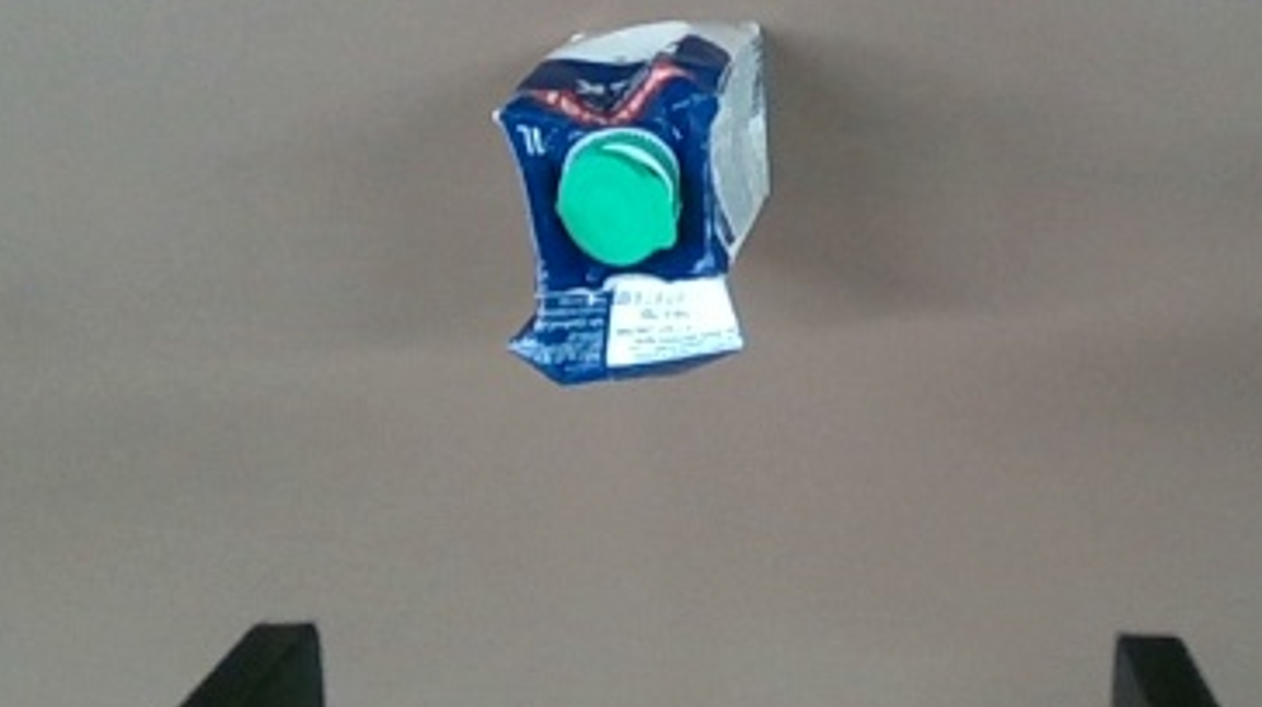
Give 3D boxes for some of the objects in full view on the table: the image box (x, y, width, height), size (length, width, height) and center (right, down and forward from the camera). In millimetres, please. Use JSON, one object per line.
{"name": "blue milk carton", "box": [496, 21, 274, 364], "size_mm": [82, 64, 200], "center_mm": [11, -67, 437]}

